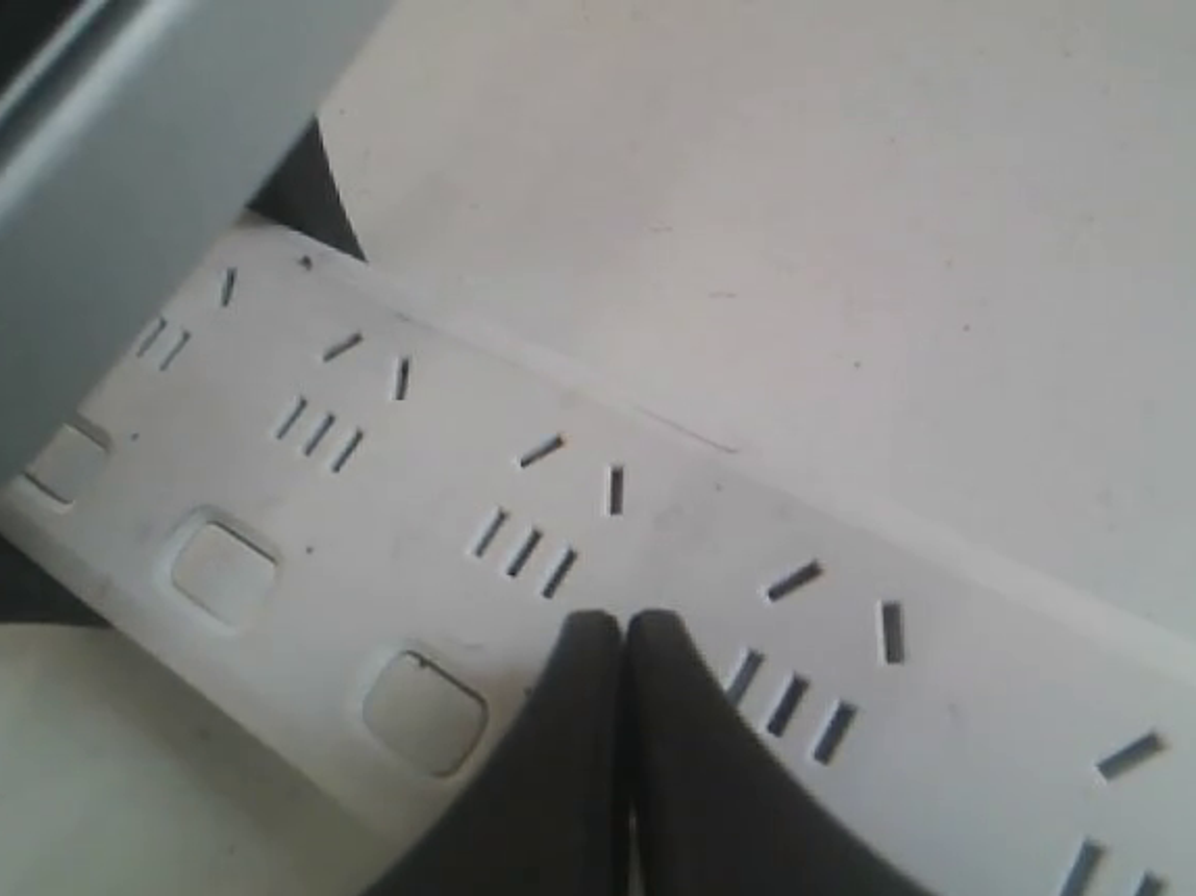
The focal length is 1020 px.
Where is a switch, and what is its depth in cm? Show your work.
Location: (424, 713)
Edges: (378, 681), (469, 749)
Size in pixels = √((469 - 378)² + (749 - 681)²) = 114 px
Actual size ≈ 1.5 cm
Depth = focal length · actual size / size in pixels = 1020 · 1.5 / 114 = 13.4 cm
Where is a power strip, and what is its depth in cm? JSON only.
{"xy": [340, 509], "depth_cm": 13.8}
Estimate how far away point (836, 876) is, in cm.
7.4
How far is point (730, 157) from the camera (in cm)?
18.7
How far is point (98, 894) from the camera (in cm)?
15.3
